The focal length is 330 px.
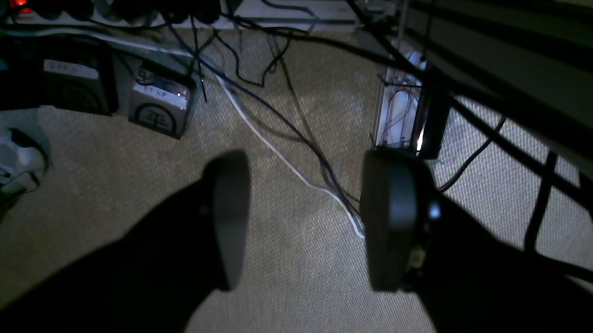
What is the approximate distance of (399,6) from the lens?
433 mm

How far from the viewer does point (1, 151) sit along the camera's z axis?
704 mm

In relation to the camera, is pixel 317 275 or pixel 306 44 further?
pixel 317 275

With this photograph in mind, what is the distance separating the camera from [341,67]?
60.8 cm

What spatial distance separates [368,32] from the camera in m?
0.49

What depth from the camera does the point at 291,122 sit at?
0.67 metres

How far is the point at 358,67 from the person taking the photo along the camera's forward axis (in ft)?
1.98

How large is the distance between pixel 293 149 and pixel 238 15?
28.4 centimetres

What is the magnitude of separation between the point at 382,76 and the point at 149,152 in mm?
503

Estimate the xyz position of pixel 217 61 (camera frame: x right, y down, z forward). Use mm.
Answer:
(-141, -188, 624)

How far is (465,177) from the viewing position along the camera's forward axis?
0.71 meters

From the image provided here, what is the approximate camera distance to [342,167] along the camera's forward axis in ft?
2.33

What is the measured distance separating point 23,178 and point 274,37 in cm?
60.6

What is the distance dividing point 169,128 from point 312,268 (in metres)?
0.47

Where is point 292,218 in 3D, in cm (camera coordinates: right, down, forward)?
(-0.8, 12.2, 77.1)

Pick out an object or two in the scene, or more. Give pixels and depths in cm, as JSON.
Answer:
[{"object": "power strip", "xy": [282, 7], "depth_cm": 48.2}]
